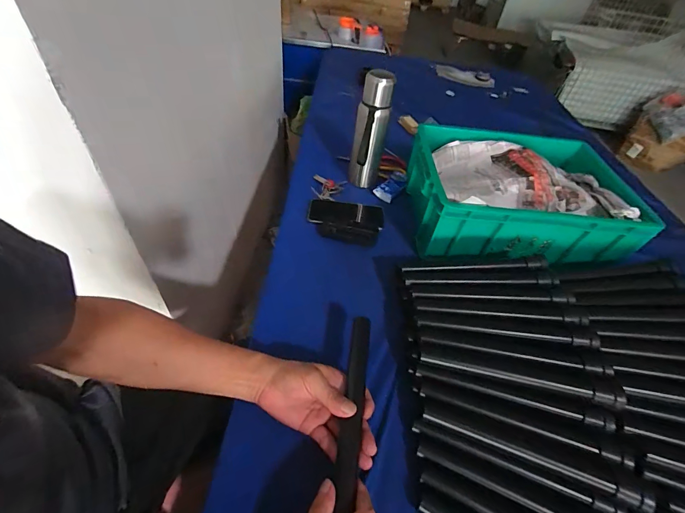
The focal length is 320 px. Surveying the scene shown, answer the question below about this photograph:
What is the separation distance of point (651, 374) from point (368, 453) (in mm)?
381

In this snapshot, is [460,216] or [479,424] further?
[460,216]

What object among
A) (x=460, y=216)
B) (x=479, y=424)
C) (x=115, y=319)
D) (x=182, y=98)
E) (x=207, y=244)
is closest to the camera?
(x=115, y=319)

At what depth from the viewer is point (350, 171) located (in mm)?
776

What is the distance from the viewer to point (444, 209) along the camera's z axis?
1.779ft

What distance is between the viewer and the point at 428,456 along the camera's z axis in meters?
0.396

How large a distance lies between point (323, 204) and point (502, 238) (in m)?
0.363

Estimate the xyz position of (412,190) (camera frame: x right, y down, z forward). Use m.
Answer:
(0.165, -0.155, 0.767)

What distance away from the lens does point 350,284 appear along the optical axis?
1.888 feet

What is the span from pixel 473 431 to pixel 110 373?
16.71 inches

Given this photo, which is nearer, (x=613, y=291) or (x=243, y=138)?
(x=613, y=291)

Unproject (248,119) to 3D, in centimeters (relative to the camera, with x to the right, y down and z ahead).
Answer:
(-29.1, -42.3, 100.2)

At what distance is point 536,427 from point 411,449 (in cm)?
15.6

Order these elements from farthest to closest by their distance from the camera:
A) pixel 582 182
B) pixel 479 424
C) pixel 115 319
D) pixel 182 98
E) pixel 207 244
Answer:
pixel 207 244
pixel 182 98
pixel 582 182
pixel 479 424
pixel 115 319

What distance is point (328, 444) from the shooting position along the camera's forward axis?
0.377 meters

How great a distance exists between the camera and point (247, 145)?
1.044 meters

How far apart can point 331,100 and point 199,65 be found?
46.9 cm

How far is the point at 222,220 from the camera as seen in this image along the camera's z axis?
3.301ft

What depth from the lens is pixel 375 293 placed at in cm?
57.2

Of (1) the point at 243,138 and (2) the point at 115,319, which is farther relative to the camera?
(1) the point at 243,138

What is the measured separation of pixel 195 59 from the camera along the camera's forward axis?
0.691 metres

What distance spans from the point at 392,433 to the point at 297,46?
1.700 meters

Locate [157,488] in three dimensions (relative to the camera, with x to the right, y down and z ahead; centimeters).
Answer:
(-24.0, 30.2, 42.2)
